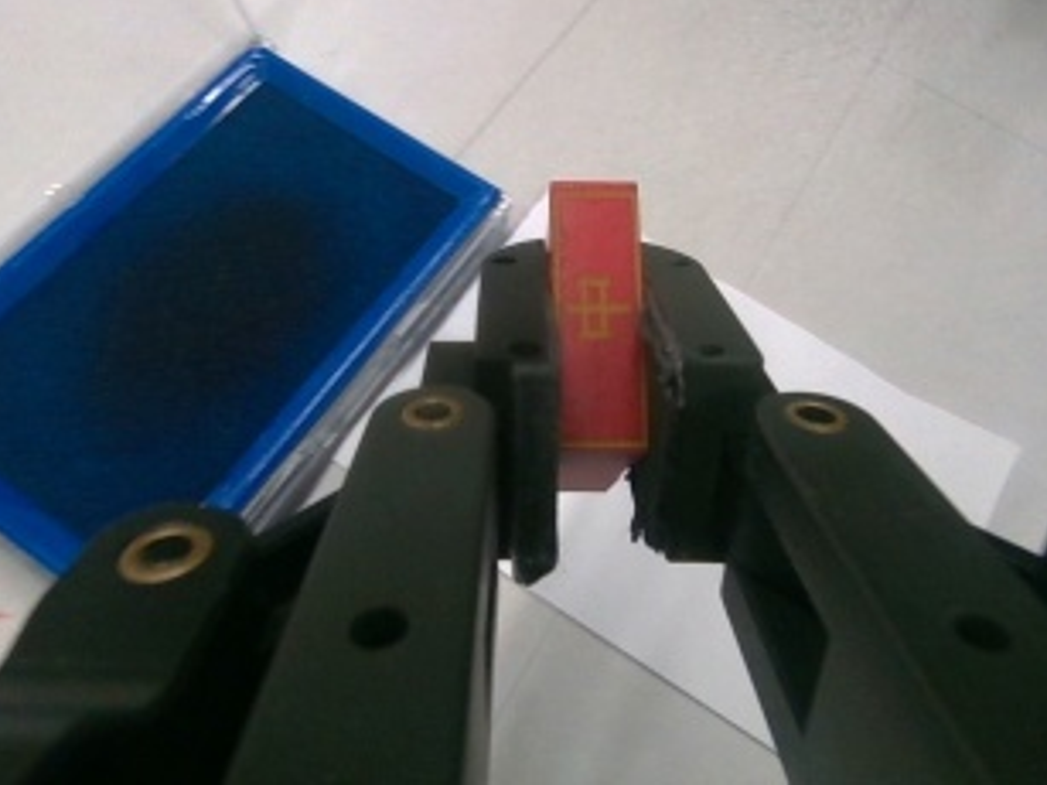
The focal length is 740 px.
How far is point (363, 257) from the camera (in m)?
0.185
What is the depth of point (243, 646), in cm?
6.2
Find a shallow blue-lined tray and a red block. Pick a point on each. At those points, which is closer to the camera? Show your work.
Shallow blue-lined tray: pixel (124, 383), depth ≈ 16.6 cm
Red block: pixel (595, 240), depth ≈ 10.4 cm
Comparison: 10.4 < 16.6
Answer: red block
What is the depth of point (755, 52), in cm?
24.9
